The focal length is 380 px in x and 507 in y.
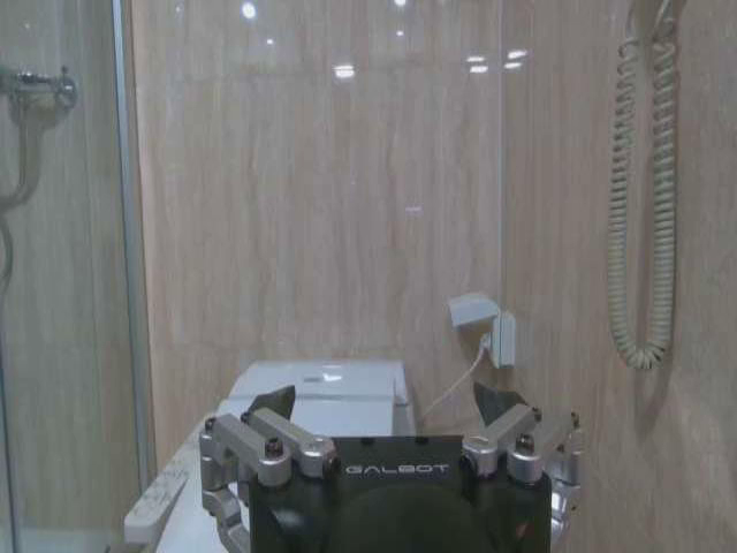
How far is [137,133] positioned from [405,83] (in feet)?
2.622

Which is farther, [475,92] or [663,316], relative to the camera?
[475,92]

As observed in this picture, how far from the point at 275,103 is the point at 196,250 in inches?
15.86

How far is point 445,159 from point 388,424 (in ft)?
1.919

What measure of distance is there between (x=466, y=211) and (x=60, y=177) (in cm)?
114.0

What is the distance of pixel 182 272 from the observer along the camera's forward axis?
1121mm

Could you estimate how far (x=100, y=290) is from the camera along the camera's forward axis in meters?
1.074

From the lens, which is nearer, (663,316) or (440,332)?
(663,316)

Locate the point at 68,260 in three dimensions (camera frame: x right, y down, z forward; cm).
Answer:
(-86.5, -4.2, 106.4)

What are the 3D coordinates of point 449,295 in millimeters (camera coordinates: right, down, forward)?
(224, 31, 1057)

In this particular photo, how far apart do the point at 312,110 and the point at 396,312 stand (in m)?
0.494

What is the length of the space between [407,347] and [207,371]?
605mm

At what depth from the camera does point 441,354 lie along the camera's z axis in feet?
3.500

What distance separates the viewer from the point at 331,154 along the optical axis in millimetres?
1059

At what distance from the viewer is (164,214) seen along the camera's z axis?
3.661 feet

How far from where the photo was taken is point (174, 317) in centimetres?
113.1

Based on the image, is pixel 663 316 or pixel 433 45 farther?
pixel 433 45

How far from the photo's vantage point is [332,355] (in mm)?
1096

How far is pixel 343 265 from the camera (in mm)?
1075

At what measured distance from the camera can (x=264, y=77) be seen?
3.530 feet

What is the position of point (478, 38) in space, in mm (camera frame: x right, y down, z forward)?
(300, -504, 1032)
